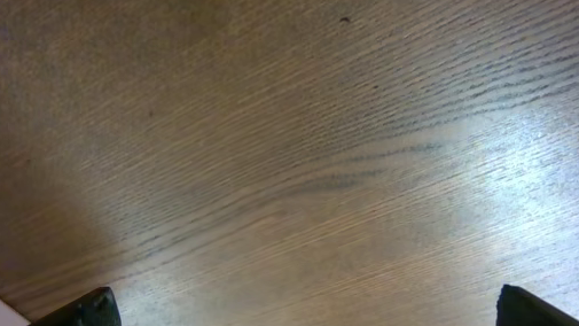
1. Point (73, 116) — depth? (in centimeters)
20.0 cm
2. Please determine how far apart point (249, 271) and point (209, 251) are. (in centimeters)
3.0 cm
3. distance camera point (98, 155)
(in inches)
8.3 in
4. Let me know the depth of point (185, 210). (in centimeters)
22.8 cm
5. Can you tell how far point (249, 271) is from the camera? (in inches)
9.8 in
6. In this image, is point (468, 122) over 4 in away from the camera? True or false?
true
